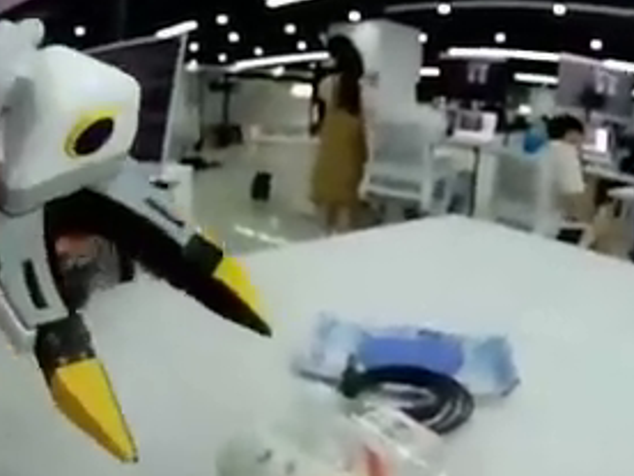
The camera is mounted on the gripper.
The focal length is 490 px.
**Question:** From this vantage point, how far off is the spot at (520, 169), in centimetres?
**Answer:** 259.4

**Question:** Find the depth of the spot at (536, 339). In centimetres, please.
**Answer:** 54.7

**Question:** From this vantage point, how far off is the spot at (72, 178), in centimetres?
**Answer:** 21.1

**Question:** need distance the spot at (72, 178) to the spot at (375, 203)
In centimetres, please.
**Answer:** 320.4

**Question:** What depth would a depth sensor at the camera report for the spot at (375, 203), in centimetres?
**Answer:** 336.5

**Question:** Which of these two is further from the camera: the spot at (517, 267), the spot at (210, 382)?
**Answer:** spot at (517, 267)

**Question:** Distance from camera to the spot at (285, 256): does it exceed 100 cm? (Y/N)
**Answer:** N

